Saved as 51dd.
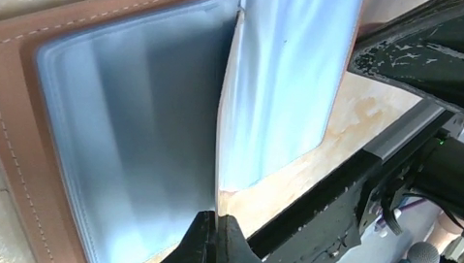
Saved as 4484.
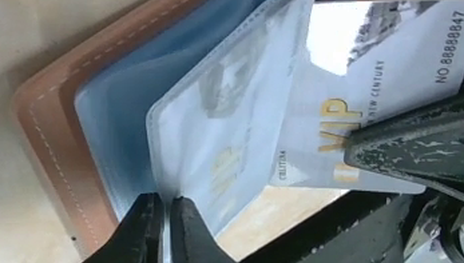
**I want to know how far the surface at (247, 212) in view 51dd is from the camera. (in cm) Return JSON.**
{"result_cm": 22.4}

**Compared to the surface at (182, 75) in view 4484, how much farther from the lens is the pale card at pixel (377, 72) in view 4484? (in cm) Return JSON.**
{"result_cm": 3.5}

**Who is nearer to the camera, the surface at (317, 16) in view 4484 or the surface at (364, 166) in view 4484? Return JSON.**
{"result": "surface at (317, 16) in view 4484"}

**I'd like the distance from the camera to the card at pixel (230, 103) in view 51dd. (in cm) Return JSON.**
{"result_cm": 15.3}

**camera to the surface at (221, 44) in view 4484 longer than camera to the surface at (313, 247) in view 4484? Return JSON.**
{"result": false}

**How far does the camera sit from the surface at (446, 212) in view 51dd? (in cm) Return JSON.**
{"result_cm": 38.0}

